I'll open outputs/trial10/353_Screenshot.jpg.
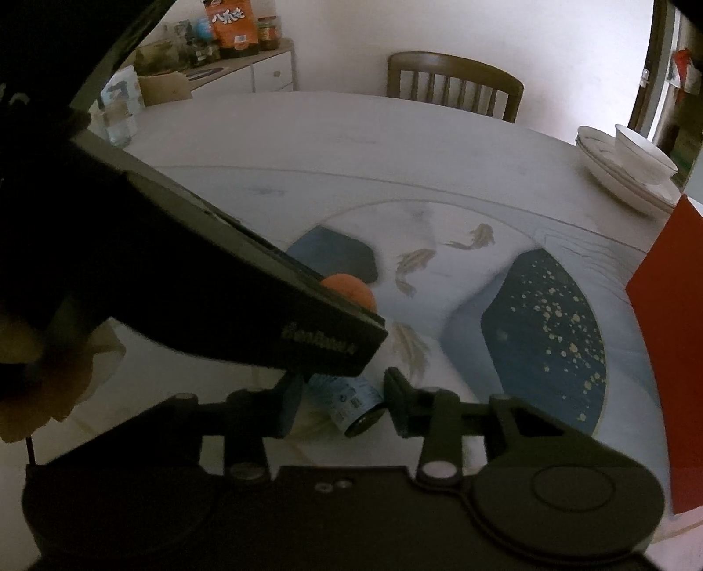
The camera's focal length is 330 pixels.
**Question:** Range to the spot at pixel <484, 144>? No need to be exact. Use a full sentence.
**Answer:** The estimated depth of the spot at pixel <484, 144> from the camera is 38 centimeters.

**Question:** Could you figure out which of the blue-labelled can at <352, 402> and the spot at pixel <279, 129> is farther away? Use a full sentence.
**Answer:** Of the blue-labelled can at <352, 402> and the spot at pixel <279, 129>, the one with the larger depth is the spot at pixel <279, 129>.

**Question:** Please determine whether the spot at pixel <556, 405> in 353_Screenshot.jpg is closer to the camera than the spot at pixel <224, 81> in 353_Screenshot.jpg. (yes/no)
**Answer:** Yes

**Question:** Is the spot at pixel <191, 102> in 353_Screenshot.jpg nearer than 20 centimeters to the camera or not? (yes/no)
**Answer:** No

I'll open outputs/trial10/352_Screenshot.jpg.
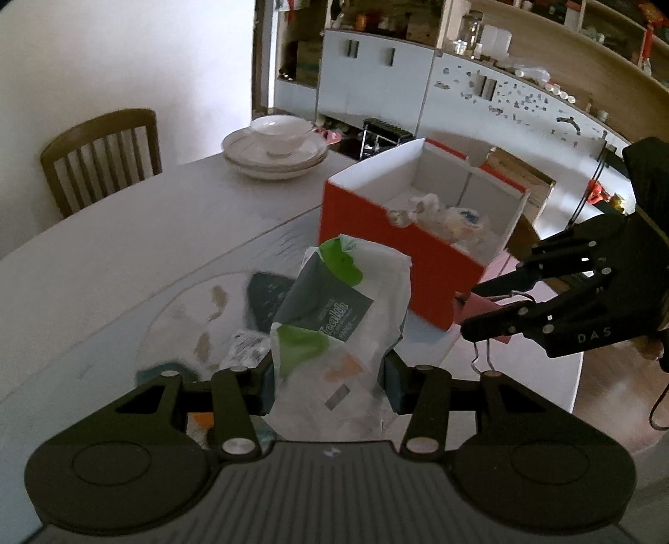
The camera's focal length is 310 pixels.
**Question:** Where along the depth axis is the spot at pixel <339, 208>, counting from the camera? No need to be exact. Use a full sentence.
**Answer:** The spot at pixel <339, 208> appears at a camera distance of 33 centimeters.

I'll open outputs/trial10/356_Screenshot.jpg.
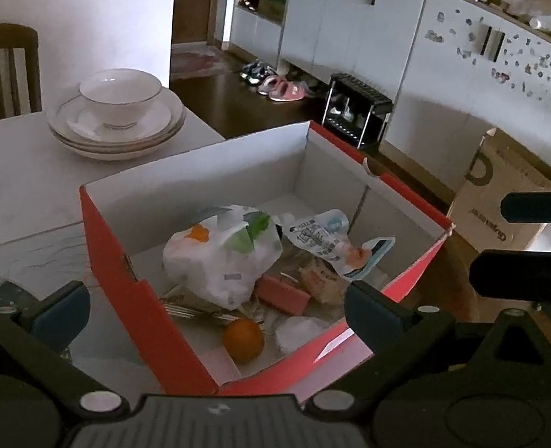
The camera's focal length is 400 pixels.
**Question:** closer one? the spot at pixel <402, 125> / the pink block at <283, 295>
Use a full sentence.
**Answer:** Looking at the spot at pixel <402, 125> and the pink block at <283, 295>, what sits nearer the lens is the pink block at <283, 295>.

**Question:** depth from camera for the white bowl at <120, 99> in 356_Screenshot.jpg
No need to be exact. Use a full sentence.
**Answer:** Looking through the camera, the white bowl at <120, 99> in 356_Screenshot.jpg is about 44 centimeters away.

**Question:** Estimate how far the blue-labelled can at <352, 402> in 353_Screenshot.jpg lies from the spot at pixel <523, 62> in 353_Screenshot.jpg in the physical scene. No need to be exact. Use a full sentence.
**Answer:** The vector from the spot at pixel <523, 62> in 353_Screenshot.jpg to the blue-labelled can at <352, 402> in 353_Screenshot.jpg has a length of 108 centimeters.

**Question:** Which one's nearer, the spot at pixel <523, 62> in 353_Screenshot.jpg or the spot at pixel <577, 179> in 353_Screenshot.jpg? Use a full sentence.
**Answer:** Between the spot at pixel <523, 62> in 353_Screenshot.jpg and the spot at pixel <577, 179> in 353_Screenshot.jpg, the one closer to the camera is the spot at pixel <577, 179> in 353_Screenshot.jpg.

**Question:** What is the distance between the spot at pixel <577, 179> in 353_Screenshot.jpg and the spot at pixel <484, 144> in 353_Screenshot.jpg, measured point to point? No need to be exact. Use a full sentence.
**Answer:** distance from the spot at pixel <577, 179> in 353_Screenshot.jpg to the spot at pixel <484, 144> in 353_Screenshot.jpg is roughly 15 centimeters

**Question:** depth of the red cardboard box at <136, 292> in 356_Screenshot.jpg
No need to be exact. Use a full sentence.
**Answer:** From where the picture was taken, the red cardboard box at <136, 292> in 356_Screenshot.jpg is about 24 centimeters away.

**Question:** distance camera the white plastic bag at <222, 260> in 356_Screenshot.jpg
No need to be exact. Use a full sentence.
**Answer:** The camera is separated from the white plastic bag at <222, 260> in 356_Screenshot.jpg by 30 centimeters.

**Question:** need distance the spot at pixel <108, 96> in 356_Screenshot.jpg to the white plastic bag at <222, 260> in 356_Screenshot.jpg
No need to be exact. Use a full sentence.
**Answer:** The real-world distance between the spot at pixel <108, 96> in 356_Screenshot.jpg and the white plastic bag at <222, 260> in 356_Screenshot.jpg is approximately 29 centimeters.

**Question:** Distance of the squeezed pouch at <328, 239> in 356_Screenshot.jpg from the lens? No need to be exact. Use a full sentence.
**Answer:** From the look of it, the squeezed pouch at <328, 239> in 356_Screenshot.jpg is 35 centimeters from the camera.

